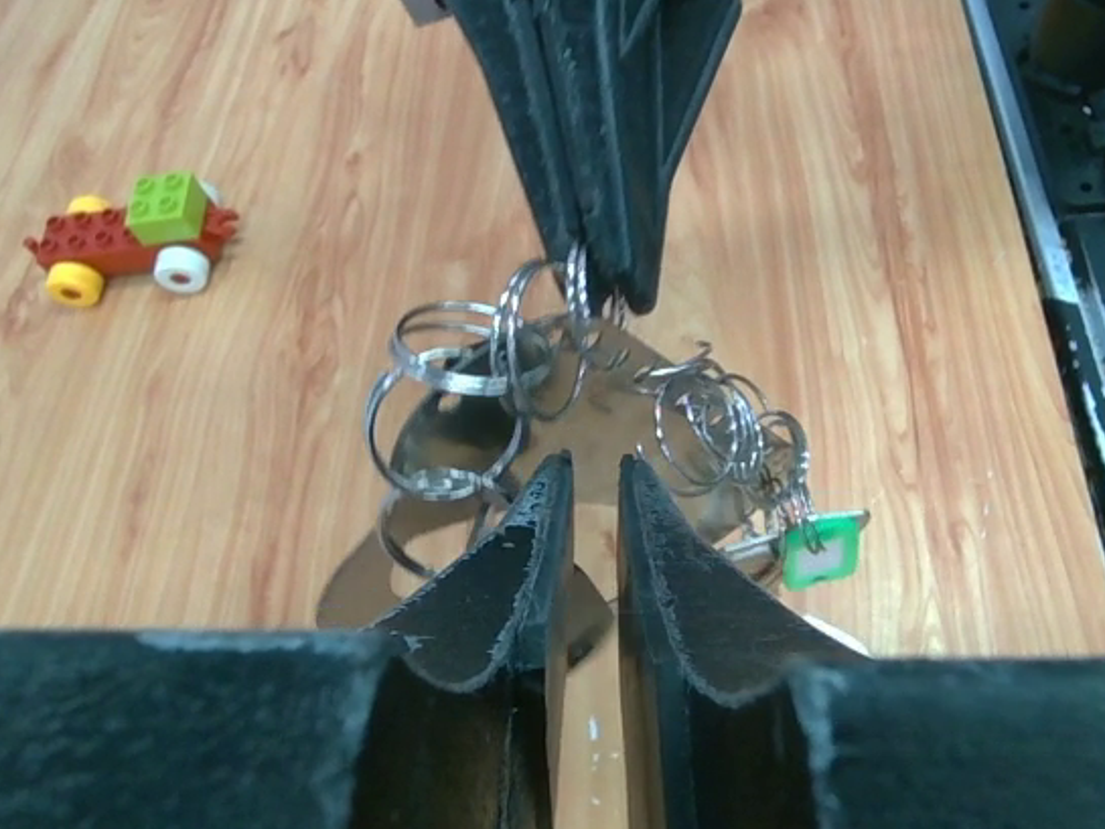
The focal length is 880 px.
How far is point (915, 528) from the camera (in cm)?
37.6
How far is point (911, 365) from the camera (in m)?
0.415
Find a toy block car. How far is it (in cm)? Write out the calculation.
Pixel: (161, 238)
Endpoints: (32, 252), (235, 226)
Span in the image = sqrt((235 - 32)^2 + (252 - 226)^2) = 205 px
True span ≈ 11.1 cm
Distance = focal length * true span / span in the image = 880 * 11.1 / 205 = 47.6 cm
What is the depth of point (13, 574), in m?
0.418
